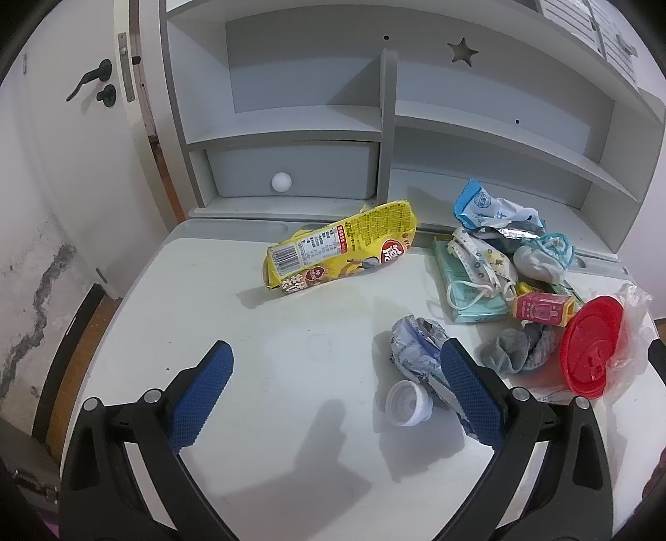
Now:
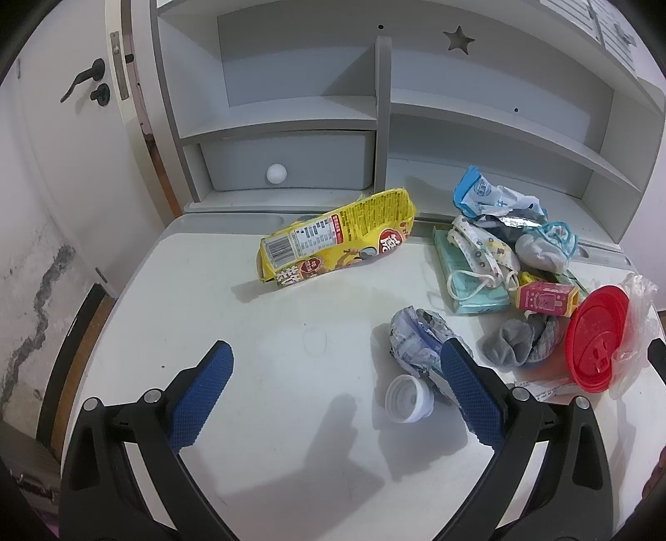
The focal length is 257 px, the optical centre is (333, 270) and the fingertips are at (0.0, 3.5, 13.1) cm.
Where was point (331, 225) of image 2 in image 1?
[336, 235]
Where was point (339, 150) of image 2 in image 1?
[343, 160]
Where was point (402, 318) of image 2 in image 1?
[403, 326]
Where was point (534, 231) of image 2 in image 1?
[532, 242]
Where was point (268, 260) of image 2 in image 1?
[274, 268]
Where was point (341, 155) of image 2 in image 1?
[345, 165]
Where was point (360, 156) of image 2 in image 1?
[363, 166]
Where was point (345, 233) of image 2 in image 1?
[349, 243]
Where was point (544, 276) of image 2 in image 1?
[541, 287]
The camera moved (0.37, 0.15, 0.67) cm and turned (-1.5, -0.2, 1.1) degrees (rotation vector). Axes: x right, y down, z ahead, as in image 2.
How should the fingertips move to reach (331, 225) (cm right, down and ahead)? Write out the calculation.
Same point in image 1: (336, 235)
Lens distortion: small
With the camera's turn undone = (336, 235) rotated by (1.5, 0.2, -1.1) degrees = (336, 228)
Disparity in x = 336 - 331 = 5 px, too small to triangulate
Depth by eye ≈ 18.5 cm
Right of the camera = (x - centre x) · depth / focal length = (331 - 333) · 18.5 / 257 = -0.1 cm
Down from the camera = (y - centre y) · depth / focal length = (225 - 270) · 18.5 / 257 = -3.2 cm
From the fingertips = (right, down, depth) - fingertips = (-0.1, -3.2, 18.5) - (0.0, 3.5, 13.1) = (-0.1, -6.7, 5.4) cm
If I closed now, would that point be between the fingertips? no
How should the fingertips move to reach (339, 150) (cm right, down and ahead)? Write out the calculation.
Same point in image 1: (343, 160)
Lens distortion: small
With the camera's turn undone = (343, 160) rotated by (1.5, 0.2, -1.1) degrees = (342, 152)
Disparity in x = 342 - 339 = 3 px, too small to triangulate
Depth by eye ≈ 26.9 cm
Right of the camera ≈ 0.6 cm
Down from the camera ≈ -13.6 cm
From the fingertips = (right, down, depth) - fingertips = (0.6, -13.6, 26.9) - (0.0, 3.5, 13.1) = (0.6, -17.1, 13.8) cm
If I closed now, would that point be between the fingertips? no
